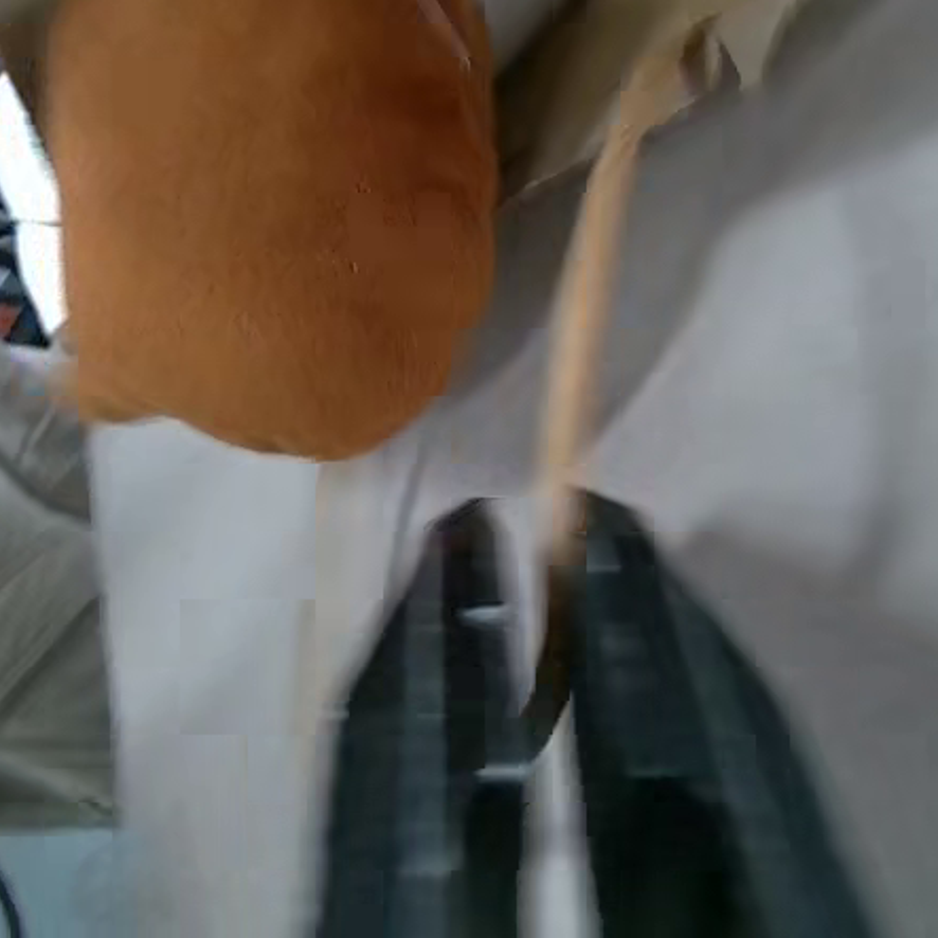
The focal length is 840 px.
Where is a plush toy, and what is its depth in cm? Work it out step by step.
Location: (269, 106)
Opposite edges: (60, 190), (496, 190)
Span in pixels = 496 - 60 = 436 px
Physical span ≈ 6.5 cm
Depth = focal length × physical span / span in pixels = 840 × 6.5 / 436 = 12.5 cm
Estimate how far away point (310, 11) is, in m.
0.120
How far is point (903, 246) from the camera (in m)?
0.101
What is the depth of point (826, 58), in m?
0.111
